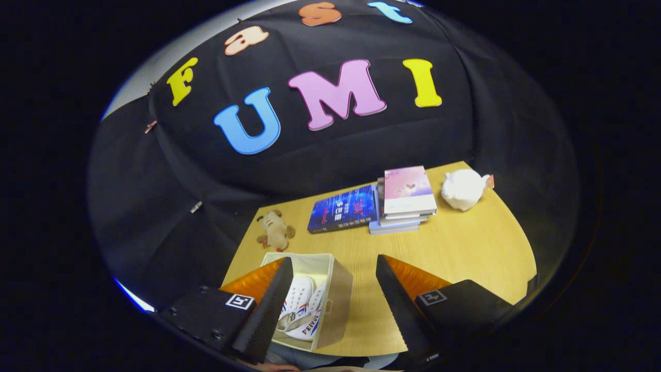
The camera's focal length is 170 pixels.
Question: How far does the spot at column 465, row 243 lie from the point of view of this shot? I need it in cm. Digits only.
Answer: 37.5

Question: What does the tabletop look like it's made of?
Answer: Light wood or wood-look laminate

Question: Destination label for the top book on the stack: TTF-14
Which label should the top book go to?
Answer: TTF-14

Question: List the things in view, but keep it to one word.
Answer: Books

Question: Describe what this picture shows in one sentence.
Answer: A fisheye view past two gripper jaws shows a light wood table with books, soft toys and an open bin holding white shoe-like items, in front of a black cloth with colourful letters on it.

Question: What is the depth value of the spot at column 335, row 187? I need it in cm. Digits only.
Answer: 88.7

